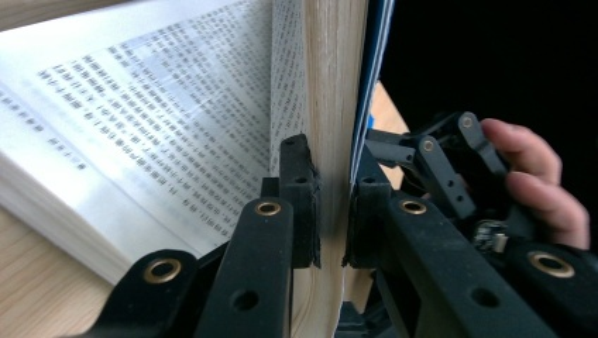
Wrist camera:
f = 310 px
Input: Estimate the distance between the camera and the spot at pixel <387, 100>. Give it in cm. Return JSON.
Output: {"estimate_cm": 43.2}
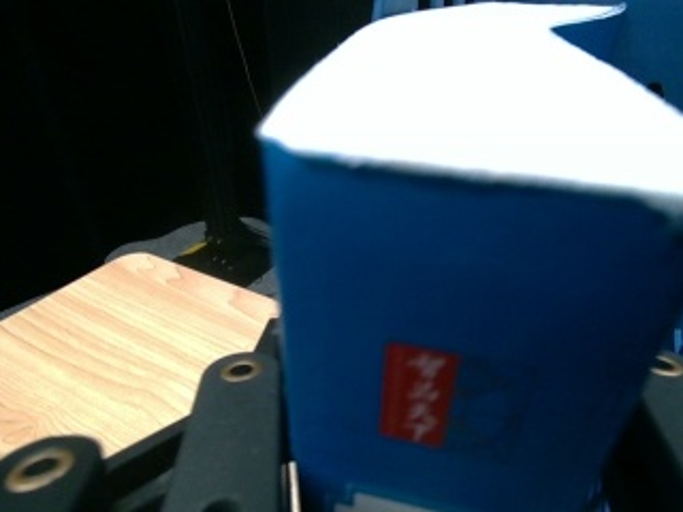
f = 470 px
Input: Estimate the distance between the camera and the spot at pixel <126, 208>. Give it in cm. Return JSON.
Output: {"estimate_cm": 140.3}
